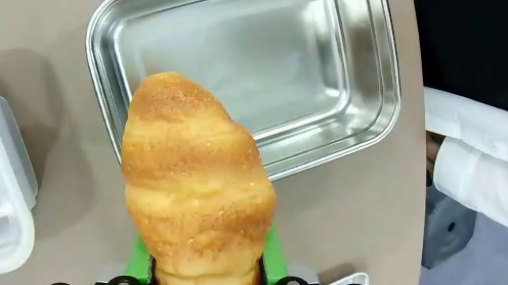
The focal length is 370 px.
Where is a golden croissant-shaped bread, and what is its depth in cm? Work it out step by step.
Position in the image: (200, 192)
Edge pixels: (140, 234), (274, 200)
Span in the image = sqrt((274 - 140)^2 + (234 - 200)^2) = 138 px
Physical span ≈ 4.5 cm
Depth = focal length * physical span / span in the image = 370 * 4.5 / 138 = 12.1 cm
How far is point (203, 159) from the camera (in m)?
0.112
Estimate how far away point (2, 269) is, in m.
0.193
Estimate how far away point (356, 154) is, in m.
0.296
